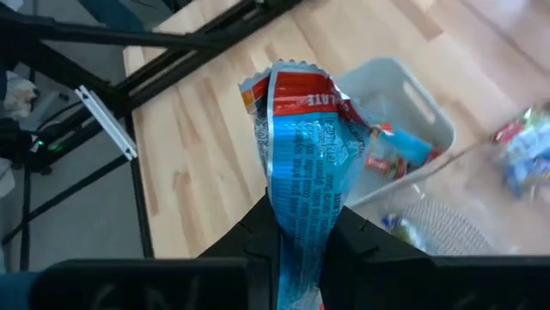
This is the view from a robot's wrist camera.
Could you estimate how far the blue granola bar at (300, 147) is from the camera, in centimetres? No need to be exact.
It's roughly 6 cm from the lens.
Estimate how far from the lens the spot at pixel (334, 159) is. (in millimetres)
It's about 64 mm away.
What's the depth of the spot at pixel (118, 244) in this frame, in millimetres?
The spot at pixel (118, 244) sits about 1535 mm away.
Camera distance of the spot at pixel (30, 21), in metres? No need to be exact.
0.39 m, roughly.
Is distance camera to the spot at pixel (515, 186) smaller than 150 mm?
Nope
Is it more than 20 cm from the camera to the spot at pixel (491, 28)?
Yep
